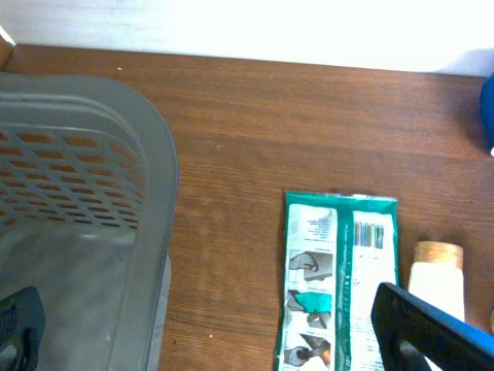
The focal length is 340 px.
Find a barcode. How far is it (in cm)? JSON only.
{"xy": [367, 233], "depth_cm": 41.7}
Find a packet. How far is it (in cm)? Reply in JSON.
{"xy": [340, 227], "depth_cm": 42.4}
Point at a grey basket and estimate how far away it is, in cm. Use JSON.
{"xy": [29, 160], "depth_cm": 27.3}
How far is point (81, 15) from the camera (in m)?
0.533
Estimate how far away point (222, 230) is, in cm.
45.3
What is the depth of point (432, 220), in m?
0.441
